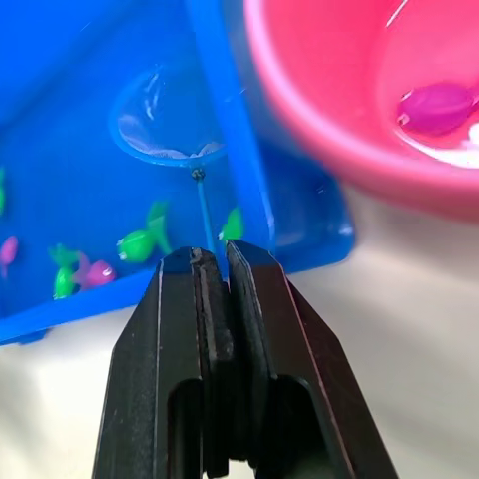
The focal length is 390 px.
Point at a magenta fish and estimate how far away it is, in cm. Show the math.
Position in the image: (438, 105)
Edges: (439, 84), (439, 136)
Size in pixels = 136 − 84 = 52 px
Real size ≈ 1.7 cm
Distance from the camera = focal length × real size / size in pixels = 390 × 1.7 / 52 = 12.8 cm
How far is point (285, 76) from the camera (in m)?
0.095
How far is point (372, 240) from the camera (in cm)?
14.7
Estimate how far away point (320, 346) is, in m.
0.062
